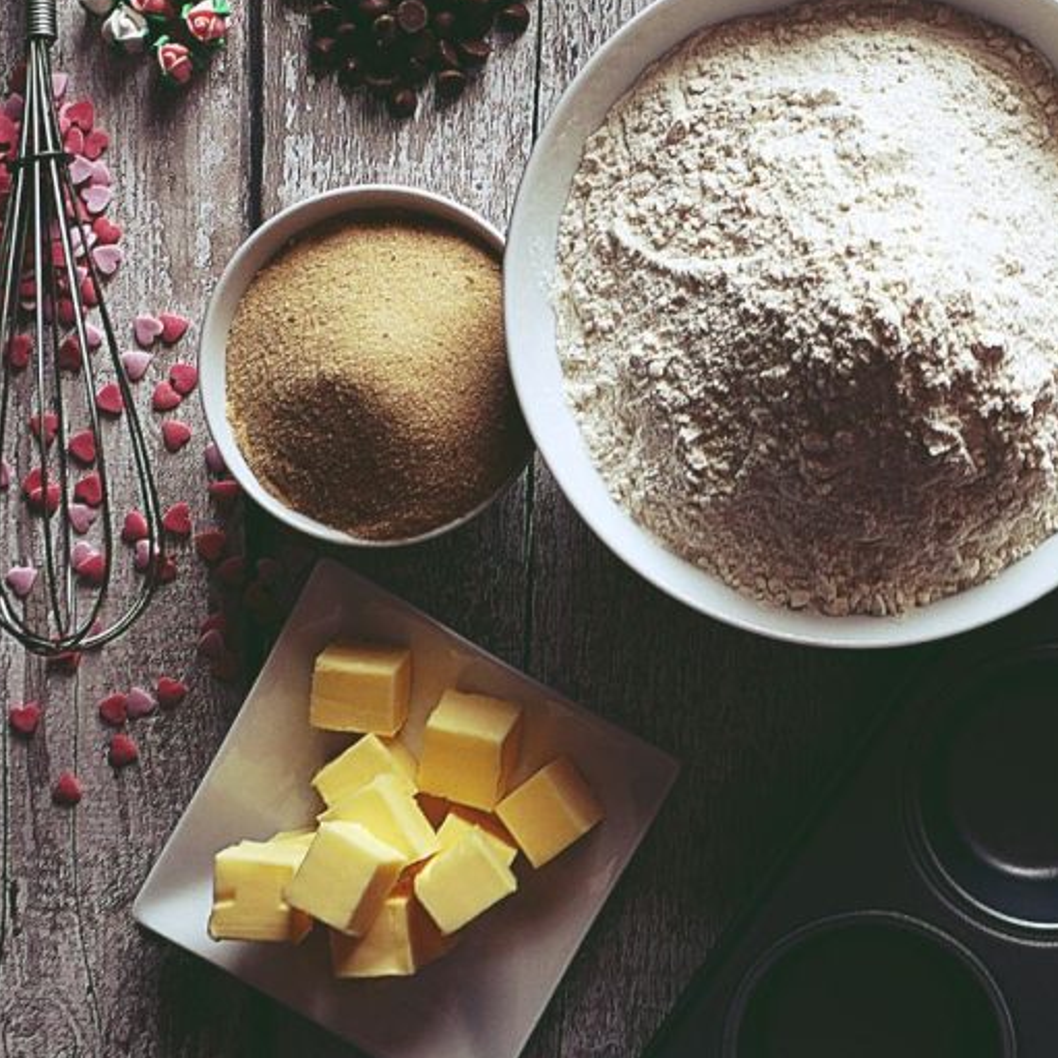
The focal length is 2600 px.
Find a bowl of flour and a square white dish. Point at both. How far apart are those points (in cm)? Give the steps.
Bowl of flour: pixel (858, 290), depth ≈ 57.7 cm
Square white dish: pixel (491, 951), depth ≈ 65.1 cm
Gap in the image plane ≈ 17.9 cm
Depth gap = 65.1 - 57.7 = 7.4 cm
Distance = sqrt(gap in the image plane^2 + depth gap^2) = sqrt(17.9^2 + 7.4^2) = 19.4 cm
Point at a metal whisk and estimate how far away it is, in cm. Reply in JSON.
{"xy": [40, 324], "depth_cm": 64.7}
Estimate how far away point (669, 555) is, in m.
0.61
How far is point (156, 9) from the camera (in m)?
0.67
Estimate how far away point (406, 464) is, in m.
0.62
